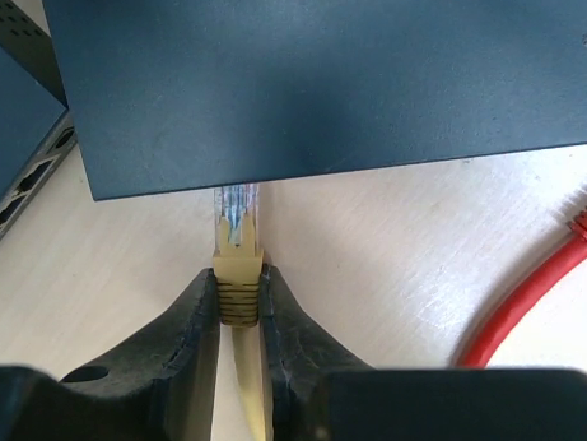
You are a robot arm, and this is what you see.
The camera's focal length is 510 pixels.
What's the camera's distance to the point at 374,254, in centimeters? about 14.4 cm
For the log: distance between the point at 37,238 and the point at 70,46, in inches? about 2.8 in
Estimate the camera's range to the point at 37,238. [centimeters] about 15.2 cm
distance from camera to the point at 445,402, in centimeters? about 3.3 cm
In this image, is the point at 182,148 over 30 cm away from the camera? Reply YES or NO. NO
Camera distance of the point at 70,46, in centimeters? about 10.7 cm
